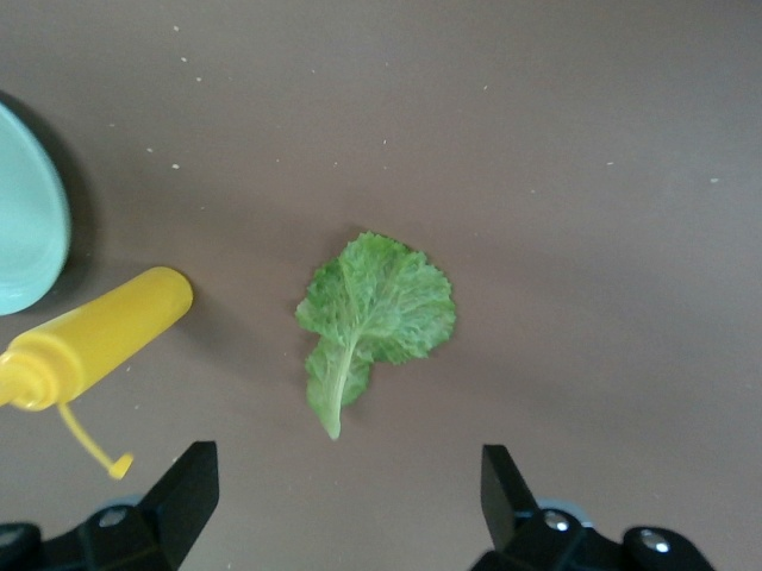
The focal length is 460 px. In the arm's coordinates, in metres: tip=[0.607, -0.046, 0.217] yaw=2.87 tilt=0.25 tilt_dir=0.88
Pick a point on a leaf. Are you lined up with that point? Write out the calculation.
Leaf: pixel (376, 303)
Where the gripper would land: (393, 277)
Error right in the image ≈ -0.013 m
Error up in the image ≈ -0.020 m
Image right, in the arm's axes = (cos(yaw), sin(yaw)) = (cos(2.87), sin(2.87)) = (-0.963, 0.268)
Image up, in the arm's axes = (-sin(yaw), cos(yaw)) = (-0.268, -0.963)
Move = error right * image right + error up * image up = -0.013 * (-0.963, 0.268) + (-0.020) * (-0.268, -0.963) = (0.018, 0.016) m
Target = tip + move = (0.607, -0.046) + (0.018, 0.016) = (0.625, -0.030) m
Distance to move = sqrt(0.018^2 + 0.016^2) = 0.024 m
Lined up (within 0.02 m)? 0.024 >= 0.02, so no
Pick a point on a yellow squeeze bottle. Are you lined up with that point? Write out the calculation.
Yellow squeeze bottle: pixel (56, 359)
Where the gripper would land: (393, 277)
Error right in the image ≈ -0.184 m
Error up in the image ≈ -0.013 m
Image right, in the arm's axes = (cos(yaw), sin(yaw)) = (cos(2.87), sin(2.87)) = (-0.963, 0.268)
Image up, in the arm's axes = (-sin(yaw), cos(yaw)) = (-0.268, -0.963)
Move = error right * image right + error up * image up = -0.184 * (-0.963, 0.268) + (-0.013) * (-0.268, -0.963) = (0.181, -0.037) m
Target = tip + move = (0.607, -0.046) + (0.181, -0.037) = (0.788, -0.083) m
Distance to move = sqrt(0.181^2 + (-0.037)^2) = 0.185 m
Lined up (within 0.02 m)? 0.185 >= 0.02, so no
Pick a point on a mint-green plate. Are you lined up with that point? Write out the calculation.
Mint-green plate: pixel (36, 223)
Where the gripper would land: (393, 277)
Error right in the image ≈ -0.299 m
Error up in the image ≈ 0.037 m
Image right, in the arm's axes = (cos(yaw), sin(yaw)) = (cos(2.87), sin(2.87)) = (-0.963, 0.268)
Image up, in the arm's axes = (-sin(yaw), cos(yaw)) = (-0.268, -0.963)
Move = error right * image right + error up * image up = -0.299 * (-0.963, 0.268) + 0.037 * (-0.268, -0.963) = (0.278, -0.116) m
Target = tip + move = (0.607, -0.046) + (0.278, -0.116) = (0.885, -0.162) m
Distance to move = sqrt(0.278^2 + (-0.116)^2) = 0.301 m
Lined up (within 0.02 m)? 0.301 >= 0.02, so no
